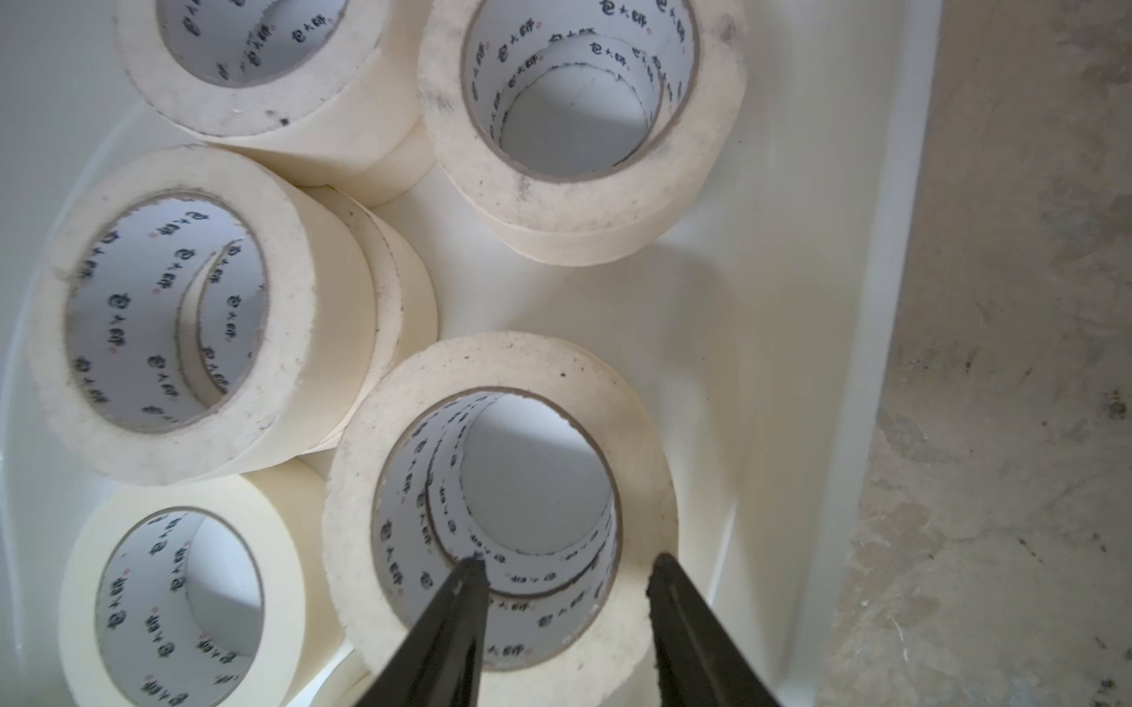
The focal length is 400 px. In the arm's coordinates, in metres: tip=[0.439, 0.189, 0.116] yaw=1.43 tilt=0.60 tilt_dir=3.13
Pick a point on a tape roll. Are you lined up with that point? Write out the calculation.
Tape roll: at (563, 514)
Spot straight below the gripper: (583, 494)
Gap right in the picture ≈ -0.010 m
Gap up in the picture ≈ -0.009 m
Picture right, in the arm's axes = (cos(yaw), sin(yaw)) = (cos(1.43), sin(1.43)) = (0.140, 0.990)
Picture up, in the arm's axes = (-sin(yaw), cos(yaw)) = (-0.990, 0.140)
Move = gap right · picture right + gap up · picture up = -0.010 · (0.140, 0.990) + (-0.009) · (-0.990, 0.140) = (0.008, -0.011) m
Target = tip + move = (0.439, 0.189) + (0.008, -0.011) = (0.447, 0.178) m
Length of the move = √(0.008² + (-0.011)²) = 0.014 m
Lined up (within 0.02 m)? 0.014 < 0.02, so yes
